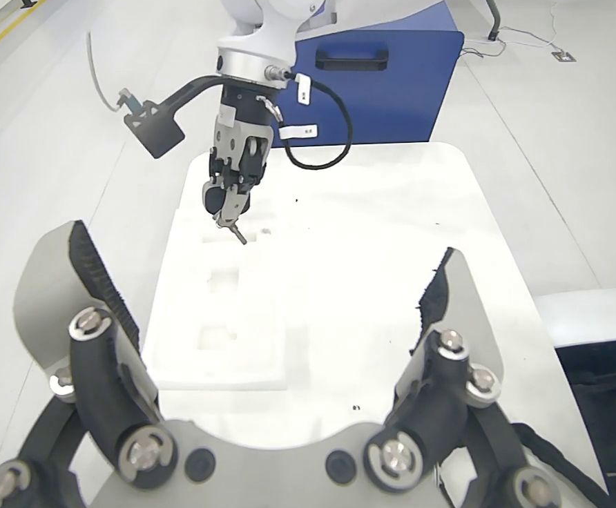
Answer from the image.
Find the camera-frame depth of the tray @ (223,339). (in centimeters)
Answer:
47.1 centimeters
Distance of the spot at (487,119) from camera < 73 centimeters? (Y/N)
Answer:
N
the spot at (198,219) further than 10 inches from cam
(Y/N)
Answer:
Y
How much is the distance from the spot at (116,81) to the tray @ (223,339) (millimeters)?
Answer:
2350 millimeters
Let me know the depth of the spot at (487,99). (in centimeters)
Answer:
190.5 centimeters
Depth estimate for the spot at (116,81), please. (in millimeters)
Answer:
2031 millimeters
